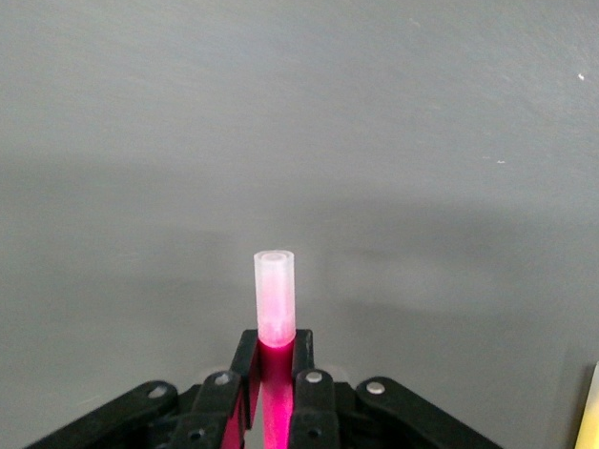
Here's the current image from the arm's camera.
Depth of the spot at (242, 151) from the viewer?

About 215 mm.

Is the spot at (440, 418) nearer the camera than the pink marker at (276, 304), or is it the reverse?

The spot at (440, 418).

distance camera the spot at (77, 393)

About 265 mm.

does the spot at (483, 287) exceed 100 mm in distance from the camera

Yes.

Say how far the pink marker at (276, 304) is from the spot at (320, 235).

About 82 mm.

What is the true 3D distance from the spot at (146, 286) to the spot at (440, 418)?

About 199 mm.

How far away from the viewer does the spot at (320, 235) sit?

About 225 mm.

